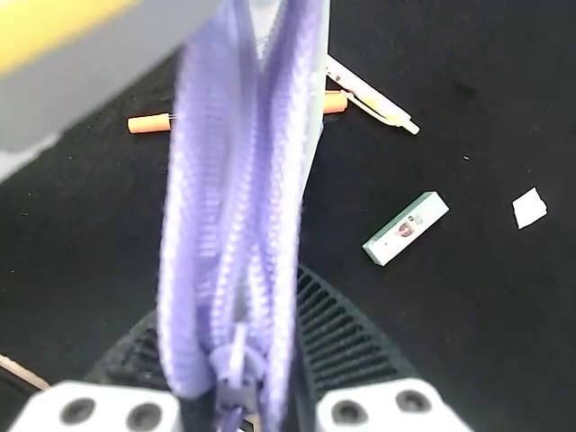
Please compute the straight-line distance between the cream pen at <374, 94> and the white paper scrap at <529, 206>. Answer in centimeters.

13.9 centimeters

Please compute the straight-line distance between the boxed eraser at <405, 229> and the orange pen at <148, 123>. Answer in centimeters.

18.5 centimeters

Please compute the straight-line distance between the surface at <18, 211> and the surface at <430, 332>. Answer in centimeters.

29.0 centimeters

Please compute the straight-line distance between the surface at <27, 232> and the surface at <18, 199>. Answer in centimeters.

2.2 centimeters

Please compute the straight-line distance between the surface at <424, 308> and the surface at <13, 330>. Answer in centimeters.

27.7 centimeters

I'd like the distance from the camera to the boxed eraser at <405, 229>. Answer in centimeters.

27.6 centimeters

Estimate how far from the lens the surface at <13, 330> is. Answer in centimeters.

26.7 centimeters

